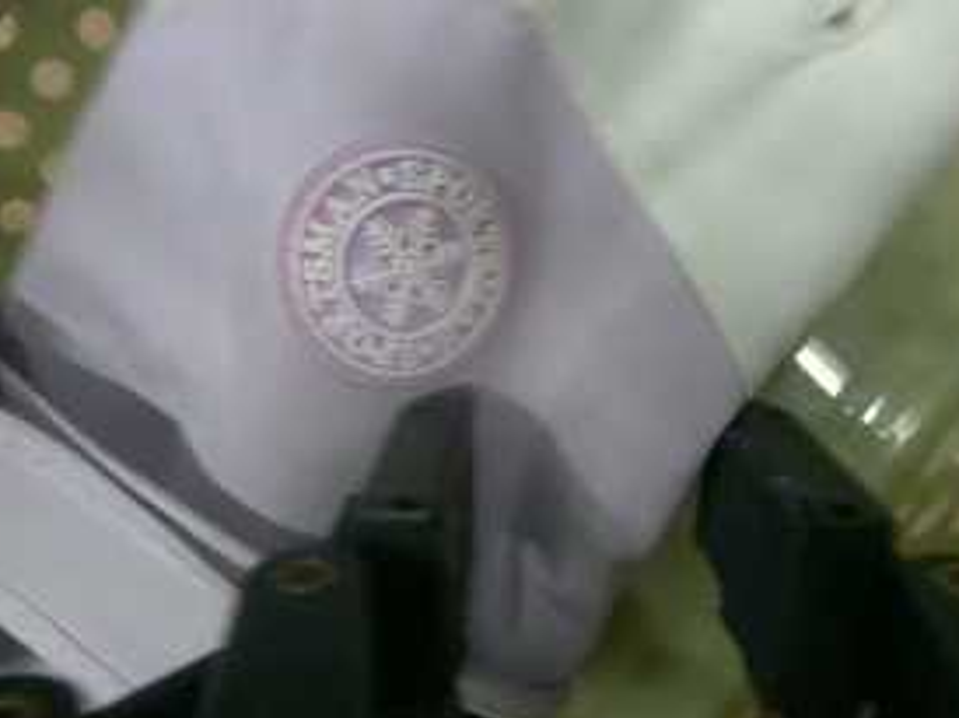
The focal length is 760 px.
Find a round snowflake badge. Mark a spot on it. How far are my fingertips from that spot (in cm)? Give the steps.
Where the fingertips would meet: at (573, 464), depth: about 11.2 cm
Round snowflake badge: at (397, 264), depth: about 9.0 cm
Forward = object depth - fingertip depth = 9.0 - 11.2 = -2.2 cm
Right of the fingertips: about -2.3 cm
Down from the fingertips: about -2.5 cm
Distance = sqrt(forward^2 + right^2 + down^2) = sqrt((-2.2)^2 + (-2.3)^2 + (-2.5)^2) = 4.0 cm
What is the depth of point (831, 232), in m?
0.093
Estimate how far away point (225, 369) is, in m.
0.092
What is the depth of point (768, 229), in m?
0.092
